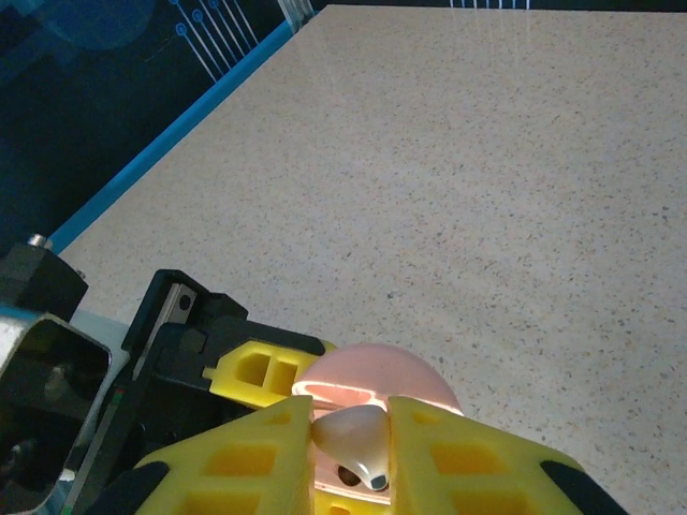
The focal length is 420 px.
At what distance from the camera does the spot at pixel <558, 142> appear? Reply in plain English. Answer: Approximately 39.0cm.
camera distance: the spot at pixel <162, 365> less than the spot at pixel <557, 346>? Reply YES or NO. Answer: YES.
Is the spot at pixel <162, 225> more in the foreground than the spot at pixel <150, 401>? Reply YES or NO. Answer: NO.
